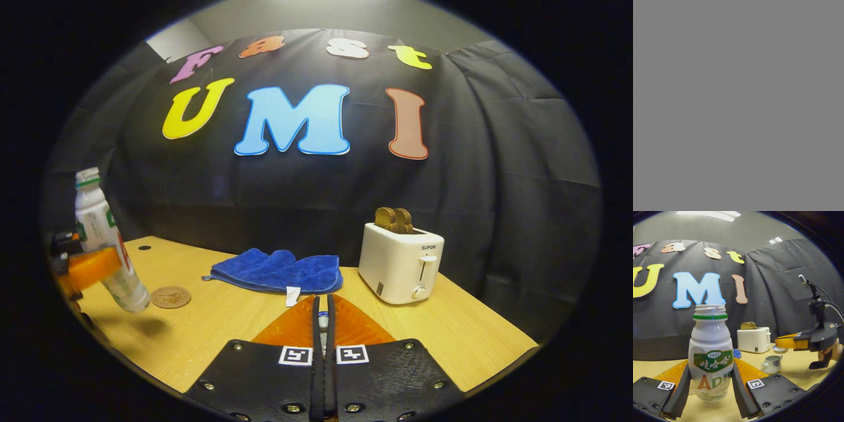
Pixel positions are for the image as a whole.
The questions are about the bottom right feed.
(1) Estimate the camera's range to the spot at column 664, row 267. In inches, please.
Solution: 17.9 inches
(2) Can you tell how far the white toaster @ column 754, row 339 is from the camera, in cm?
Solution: 57.9 centimeters
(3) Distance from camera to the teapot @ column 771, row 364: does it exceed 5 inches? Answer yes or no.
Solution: yes
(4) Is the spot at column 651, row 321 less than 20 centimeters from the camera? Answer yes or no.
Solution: no
